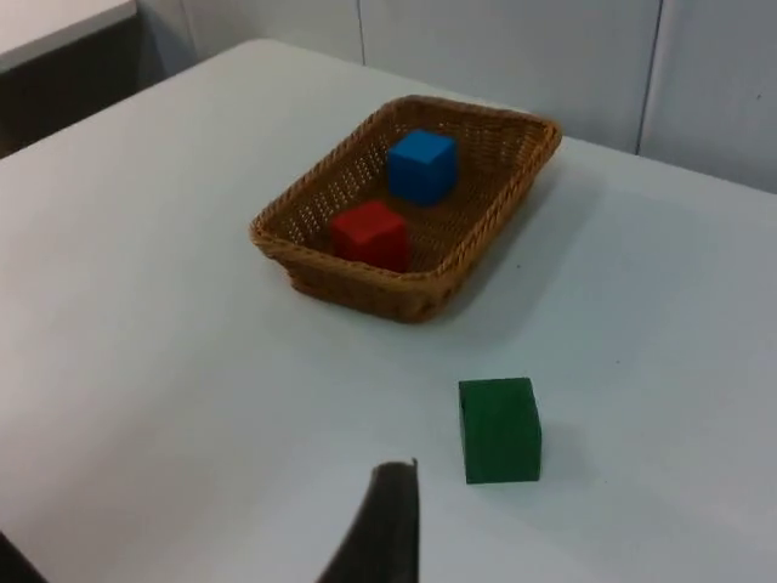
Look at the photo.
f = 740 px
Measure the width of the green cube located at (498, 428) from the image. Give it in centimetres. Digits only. 5
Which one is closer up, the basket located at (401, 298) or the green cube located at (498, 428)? green cube
